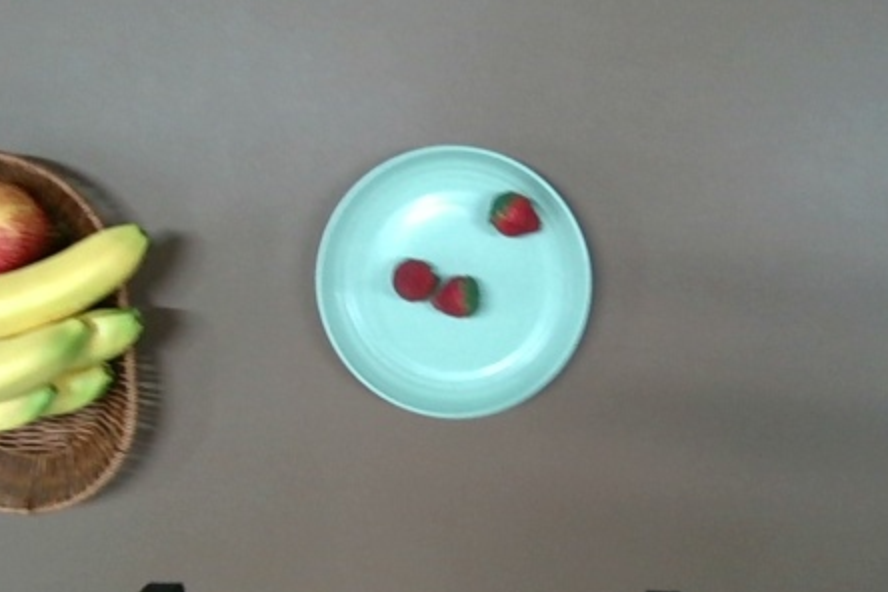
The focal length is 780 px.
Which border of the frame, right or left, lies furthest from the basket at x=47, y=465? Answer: Right.
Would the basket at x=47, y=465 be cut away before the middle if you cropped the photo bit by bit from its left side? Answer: Yes.
